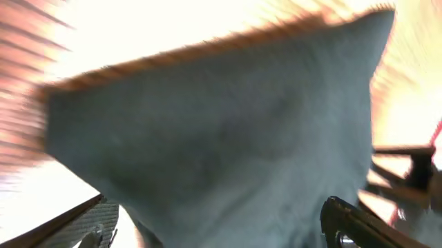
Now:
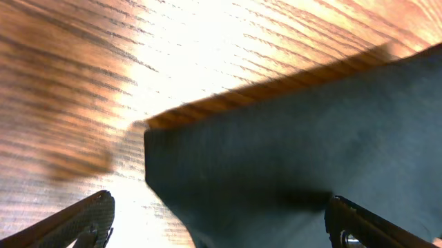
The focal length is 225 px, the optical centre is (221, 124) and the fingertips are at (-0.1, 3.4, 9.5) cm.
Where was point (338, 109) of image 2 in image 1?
[264, 68]
